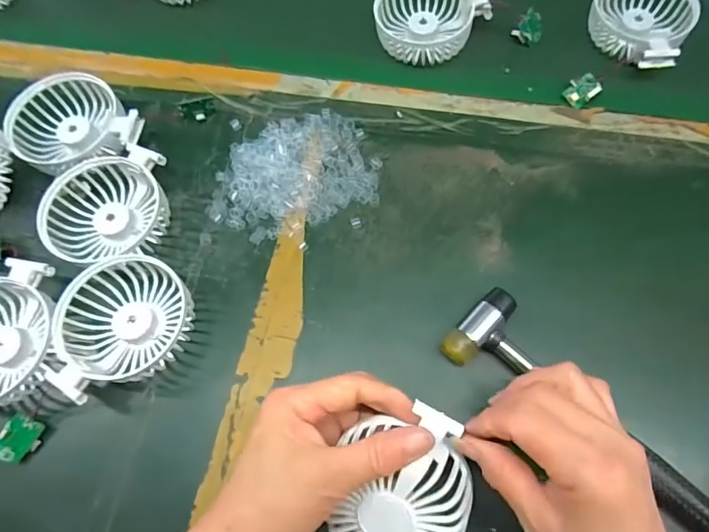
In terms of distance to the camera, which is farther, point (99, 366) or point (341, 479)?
point (99, 366)

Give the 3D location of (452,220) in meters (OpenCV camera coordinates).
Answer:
(0.079, -0.036, 0.373)

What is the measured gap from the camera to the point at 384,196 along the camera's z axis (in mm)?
389

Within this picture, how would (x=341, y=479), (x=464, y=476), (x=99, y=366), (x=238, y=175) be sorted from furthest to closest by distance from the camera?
(x=238, y=175), (x=99, y=366), (x=464, y=476), (x=341, y=479)

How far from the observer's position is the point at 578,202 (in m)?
0.37

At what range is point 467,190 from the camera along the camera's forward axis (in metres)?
0.38

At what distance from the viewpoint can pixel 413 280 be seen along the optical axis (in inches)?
14.35

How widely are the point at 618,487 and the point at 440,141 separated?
0.29 metres

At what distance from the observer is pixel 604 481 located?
190 millimetres

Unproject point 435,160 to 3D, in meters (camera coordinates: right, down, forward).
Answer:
(0.069, -0.088, 0.394)

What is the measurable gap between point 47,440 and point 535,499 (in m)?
0.33

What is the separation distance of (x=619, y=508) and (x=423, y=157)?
0.955 ft

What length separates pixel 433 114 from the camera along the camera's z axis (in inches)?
16.27

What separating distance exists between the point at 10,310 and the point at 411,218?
314 mm

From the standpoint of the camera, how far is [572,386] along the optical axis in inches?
9.51

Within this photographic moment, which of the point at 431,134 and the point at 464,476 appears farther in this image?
the point at 431,134

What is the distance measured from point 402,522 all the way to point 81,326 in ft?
0.92

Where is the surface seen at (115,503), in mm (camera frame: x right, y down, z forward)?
(-156, 157, 319)

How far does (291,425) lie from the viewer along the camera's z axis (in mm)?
246

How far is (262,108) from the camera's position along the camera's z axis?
0.43 meters

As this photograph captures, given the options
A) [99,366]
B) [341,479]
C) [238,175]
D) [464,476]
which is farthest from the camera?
[238,175]

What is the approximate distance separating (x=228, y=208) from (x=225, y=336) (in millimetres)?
106
